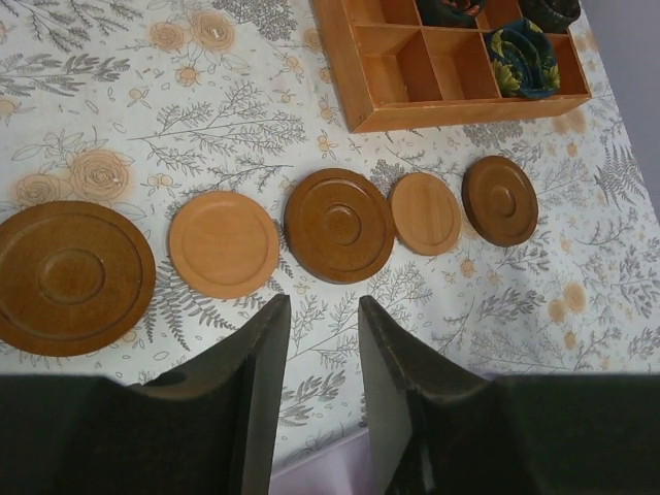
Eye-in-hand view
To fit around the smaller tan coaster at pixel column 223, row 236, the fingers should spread 87mm.
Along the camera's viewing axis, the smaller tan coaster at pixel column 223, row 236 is 329mm out.
